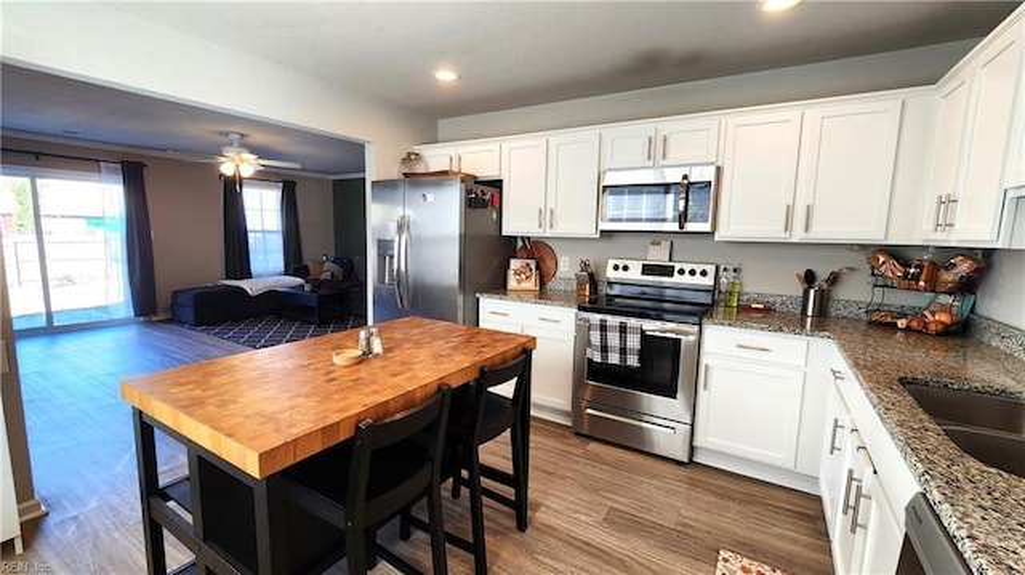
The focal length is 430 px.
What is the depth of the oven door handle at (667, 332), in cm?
256.2
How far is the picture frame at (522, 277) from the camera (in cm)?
366.2
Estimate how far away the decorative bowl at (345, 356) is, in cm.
165.4
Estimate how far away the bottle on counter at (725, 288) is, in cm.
299.2
